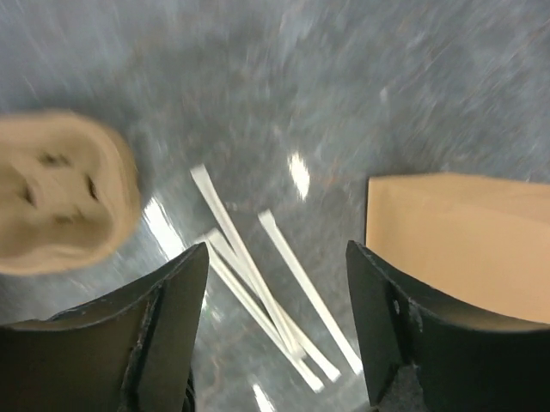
closest to lens, the surface at [365, 366] or the surface at [469, 95] = surface at [365, 366]
depth reading for the surface at [406, 142] (centimeters) = 39.1
the surface at [49, 154] depth from viewpoint (centimeters) = 24.4
the surface at [368, 116] depth value (centimeters) = 37.4
depth reading for the surface at [214, 281] (centimeters) = 36.2
distance the surface at [214, 281] to the surface at [406, 142] (centimeters) = 26.9
measured depth of the surface at [372, 139] (centimeters) = 38.0
